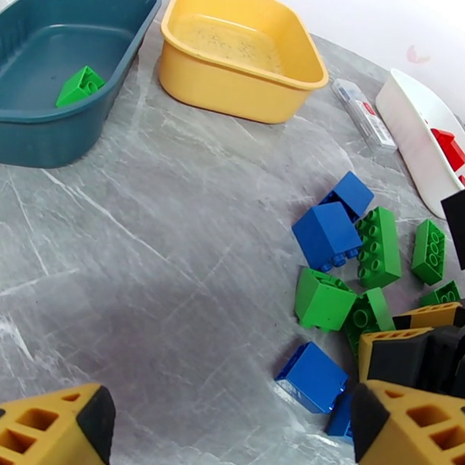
the yellow container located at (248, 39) offset from fingertips ... Right: 1.8 centimeters, then up: 15.5 centimeters, then forward: 40.5 centimeters.
the small green square lego located at (85, 82) offset left or right of the fingertips ... Left: 12.1 centimeters.
up/down move to align with the small green square lego located at (85, 82) (tool frame) ... Up: 9.9 centimeters.
sideways alignment to the green brick located at (426, 266) ... Right: 18.0 centimeters.
end effector advance needed to reach the small green square lego located at (85, 82) ... 19.3 centimeters.
the green brick located at (426, 266) range from camera ... 26.6 centimeters.
